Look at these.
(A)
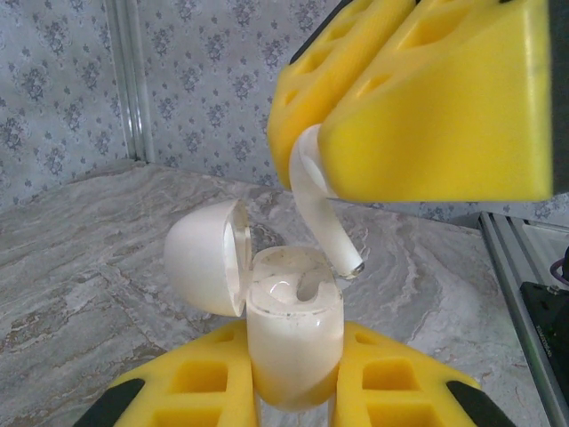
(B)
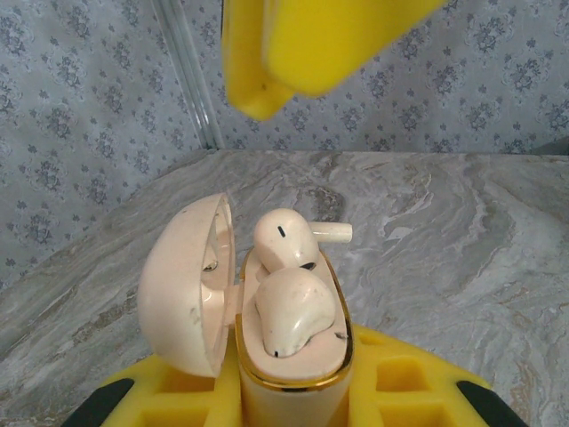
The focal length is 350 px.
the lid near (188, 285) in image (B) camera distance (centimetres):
5
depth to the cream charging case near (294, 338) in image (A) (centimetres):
6
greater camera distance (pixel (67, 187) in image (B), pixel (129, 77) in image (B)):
pixel (129, 77) in image (B)
